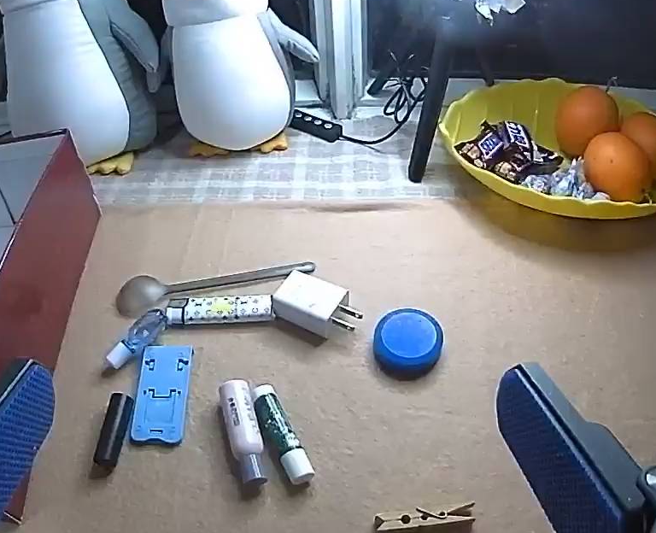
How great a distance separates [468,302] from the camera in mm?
412

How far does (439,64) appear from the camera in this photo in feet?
1.537

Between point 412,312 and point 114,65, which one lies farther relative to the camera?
point 114,65

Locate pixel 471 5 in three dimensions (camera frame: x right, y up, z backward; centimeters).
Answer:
(14.3, 24.3, -44.6)

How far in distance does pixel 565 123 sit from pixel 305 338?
360 millimetres

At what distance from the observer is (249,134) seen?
0.533 m

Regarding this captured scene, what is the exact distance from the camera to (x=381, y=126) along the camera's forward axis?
0.584 m

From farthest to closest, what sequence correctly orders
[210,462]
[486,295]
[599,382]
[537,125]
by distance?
1. [537,125]
2. [486,295]
3. [599,382]
4. [210,462]

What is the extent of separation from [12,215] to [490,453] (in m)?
0.494

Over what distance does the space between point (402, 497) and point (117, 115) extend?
1.490 ft

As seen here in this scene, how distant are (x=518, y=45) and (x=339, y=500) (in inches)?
21.58

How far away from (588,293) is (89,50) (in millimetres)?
525

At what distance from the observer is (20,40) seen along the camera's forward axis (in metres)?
0.442

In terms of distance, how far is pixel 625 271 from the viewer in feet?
1.389

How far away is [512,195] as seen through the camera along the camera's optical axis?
446 mm

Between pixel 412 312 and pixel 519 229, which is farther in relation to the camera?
pixel 519 229

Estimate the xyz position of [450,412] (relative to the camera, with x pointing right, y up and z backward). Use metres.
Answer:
(0.085, -0.101, -0.347)

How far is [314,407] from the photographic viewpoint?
35.4 centimetres

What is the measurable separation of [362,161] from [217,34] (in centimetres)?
19.7

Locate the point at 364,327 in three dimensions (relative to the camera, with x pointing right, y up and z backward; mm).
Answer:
(28, -47, -399)

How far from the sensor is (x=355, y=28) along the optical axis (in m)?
0.536

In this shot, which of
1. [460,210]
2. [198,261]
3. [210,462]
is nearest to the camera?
[210,462]
